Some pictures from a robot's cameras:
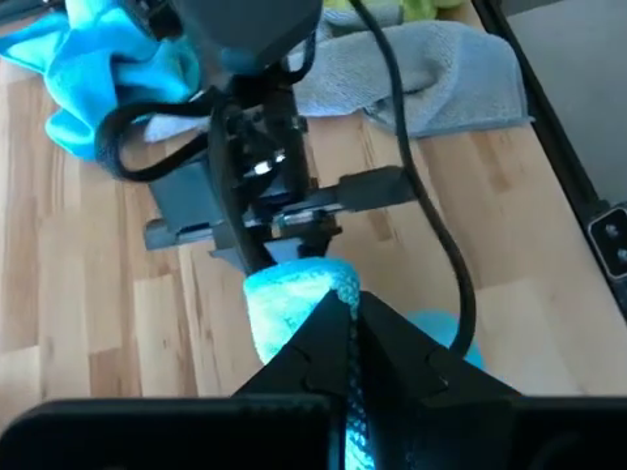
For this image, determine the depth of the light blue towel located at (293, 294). 109 mm.
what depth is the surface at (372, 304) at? 95 mm.
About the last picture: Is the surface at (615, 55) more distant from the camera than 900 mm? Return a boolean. True
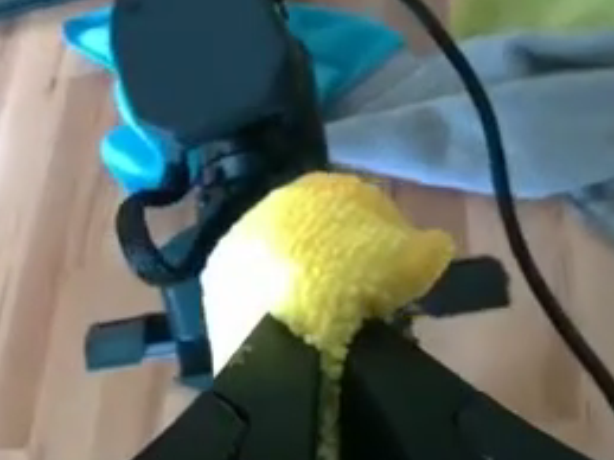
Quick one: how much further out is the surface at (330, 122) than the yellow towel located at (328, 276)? 370 mm.
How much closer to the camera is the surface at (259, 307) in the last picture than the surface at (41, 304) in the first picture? 268 mm.
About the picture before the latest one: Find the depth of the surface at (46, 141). 422 mm.
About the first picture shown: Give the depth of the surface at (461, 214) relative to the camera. 337 mm.
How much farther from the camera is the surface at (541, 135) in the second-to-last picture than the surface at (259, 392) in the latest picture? 273 mm.
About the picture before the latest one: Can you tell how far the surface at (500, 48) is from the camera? 354 mm.
